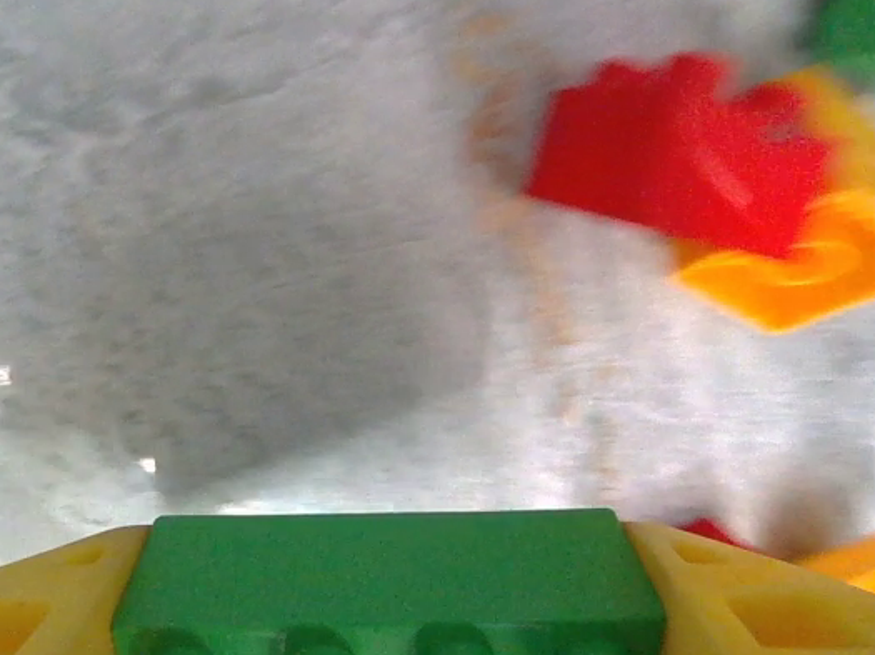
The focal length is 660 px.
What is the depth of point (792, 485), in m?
0.161
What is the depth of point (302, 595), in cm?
7.6
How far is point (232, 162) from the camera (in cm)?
10.1
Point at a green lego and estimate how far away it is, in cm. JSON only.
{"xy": [417, 614], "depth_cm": 7.3}
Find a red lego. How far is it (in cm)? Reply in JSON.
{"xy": [642, 147], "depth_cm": 8.9}
